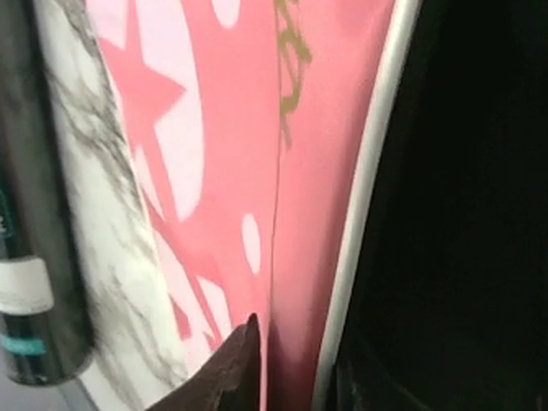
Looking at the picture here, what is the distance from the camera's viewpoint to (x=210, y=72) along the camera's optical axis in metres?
0.178

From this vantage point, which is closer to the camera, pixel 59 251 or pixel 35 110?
pixel 35 110

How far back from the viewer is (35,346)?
1.574 feet

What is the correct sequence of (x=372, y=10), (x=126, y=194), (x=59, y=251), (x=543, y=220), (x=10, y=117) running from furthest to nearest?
(x=59, y=251) → (x=10, y=117) → (x=126, y=194) → (x=543, y=220) → (x=372, y=10)

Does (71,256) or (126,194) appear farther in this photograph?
(71,256)

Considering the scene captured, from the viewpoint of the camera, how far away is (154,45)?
0.665ft

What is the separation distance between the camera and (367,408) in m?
0.091

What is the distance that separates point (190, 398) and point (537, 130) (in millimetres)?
77

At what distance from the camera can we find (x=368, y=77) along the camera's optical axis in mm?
99

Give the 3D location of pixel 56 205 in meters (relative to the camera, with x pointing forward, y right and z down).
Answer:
(0.457, -0.150, 0.001)

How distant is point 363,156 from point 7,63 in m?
0.345

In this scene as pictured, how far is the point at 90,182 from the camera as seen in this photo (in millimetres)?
407

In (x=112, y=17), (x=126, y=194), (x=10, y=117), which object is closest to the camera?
(x=112, y=17)

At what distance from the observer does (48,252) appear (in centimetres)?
45.9

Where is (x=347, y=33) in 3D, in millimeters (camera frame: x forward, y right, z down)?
(102, 12, -27)

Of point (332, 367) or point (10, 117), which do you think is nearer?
point (332, 367)

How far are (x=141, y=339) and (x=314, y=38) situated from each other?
13.20 inches

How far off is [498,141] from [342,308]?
1.74 inches

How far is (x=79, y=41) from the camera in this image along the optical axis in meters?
0.350

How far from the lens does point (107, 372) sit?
1.700ft

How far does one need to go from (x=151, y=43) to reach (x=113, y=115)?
139mm

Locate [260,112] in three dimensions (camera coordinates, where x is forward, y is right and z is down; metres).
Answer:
(0.159, -0.003, -0.022)

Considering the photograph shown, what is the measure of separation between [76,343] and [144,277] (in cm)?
17.3
